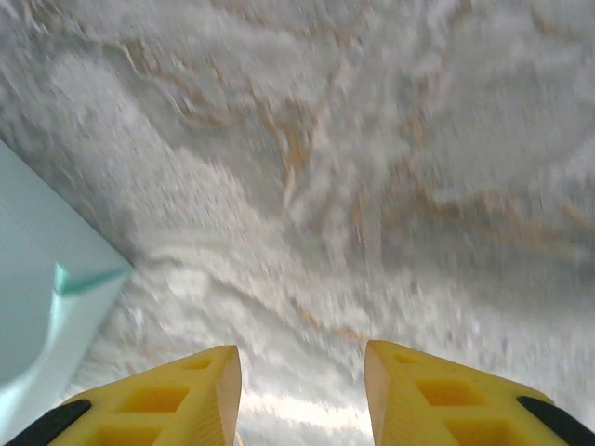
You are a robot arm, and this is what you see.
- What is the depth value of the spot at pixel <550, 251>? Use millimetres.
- 125mm
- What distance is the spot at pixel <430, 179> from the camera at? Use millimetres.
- 139mm
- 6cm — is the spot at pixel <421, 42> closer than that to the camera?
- No
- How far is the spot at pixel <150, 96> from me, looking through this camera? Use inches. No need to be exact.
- 7in
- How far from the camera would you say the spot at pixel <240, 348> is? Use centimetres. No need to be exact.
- 17cm
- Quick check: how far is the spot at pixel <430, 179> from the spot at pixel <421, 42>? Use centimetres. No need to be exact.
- 5cm
